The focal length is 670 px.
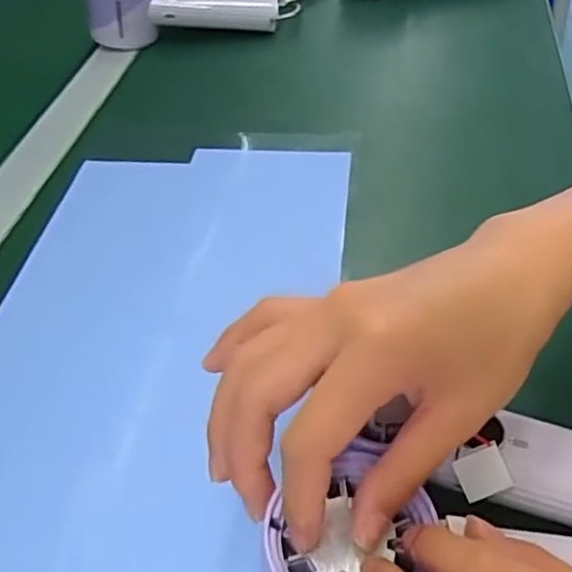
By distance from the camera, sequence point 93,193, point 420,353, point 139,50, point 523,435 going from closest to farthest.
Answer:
1. point 420,353
2. point 523,435
3. point 93,193
4. point 139,50

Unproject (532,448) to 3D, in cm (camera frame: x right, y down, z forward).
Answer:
(10.6, 7.0, 28.2)

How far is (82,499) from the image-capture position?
14.75 inches

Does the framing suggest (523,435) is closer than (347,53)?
Yes

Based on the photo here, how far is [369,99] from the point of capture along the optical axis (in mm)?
571

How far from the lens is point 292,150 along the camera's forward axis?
515mm

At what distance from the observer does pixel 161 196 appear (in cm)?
50.2

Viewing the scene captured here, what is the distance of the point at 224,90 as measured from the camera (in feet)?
1.947

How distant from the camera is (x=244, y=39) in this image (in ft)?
2.148

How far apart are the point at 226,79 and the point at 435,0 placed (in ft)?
0.858

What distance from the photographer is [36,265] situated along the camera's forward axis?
45.4 cm

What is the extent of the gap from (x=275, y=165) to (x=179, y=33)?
8.77 inches

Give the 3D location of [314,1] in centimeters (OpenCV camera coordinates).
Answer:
(3.1, -29.8, 69.8)

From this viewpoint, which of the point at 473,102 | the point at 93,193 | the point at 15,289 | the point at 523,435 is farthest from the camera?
the point at 473,102

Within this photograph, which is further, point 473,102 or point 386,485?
point 473,102

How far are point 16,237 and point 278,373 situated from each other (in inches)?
11.42

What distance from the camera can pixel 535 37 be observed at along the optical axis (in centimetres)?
63.0

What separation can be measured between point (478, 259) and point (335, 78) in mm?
395

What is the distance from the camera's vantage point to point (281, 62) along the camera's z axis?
624 mm

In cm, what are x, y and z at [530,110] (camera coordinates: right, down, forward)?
(20.2, -14.6, 53.6)

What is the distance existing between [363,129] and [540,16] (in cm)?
28.1

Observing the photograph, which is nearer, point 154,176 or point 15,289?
point 15,289

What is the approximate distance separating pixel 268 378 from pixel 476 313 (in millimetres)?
76
